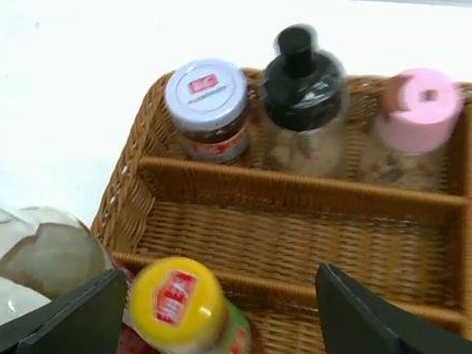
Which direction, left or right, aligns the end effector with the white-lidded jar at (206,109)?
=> left
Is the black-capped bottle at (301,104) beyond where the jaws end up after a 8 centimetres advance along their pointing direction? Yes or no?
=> yes
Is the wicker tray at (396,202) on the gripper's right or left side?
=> right
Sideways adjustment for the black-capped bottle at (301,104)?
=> right: 5.1 centimetres
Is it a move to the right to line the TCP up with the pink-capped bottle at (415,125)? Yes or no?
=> yes
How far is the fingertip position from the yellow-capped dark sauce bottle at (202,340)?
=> about 2.4 centimetres
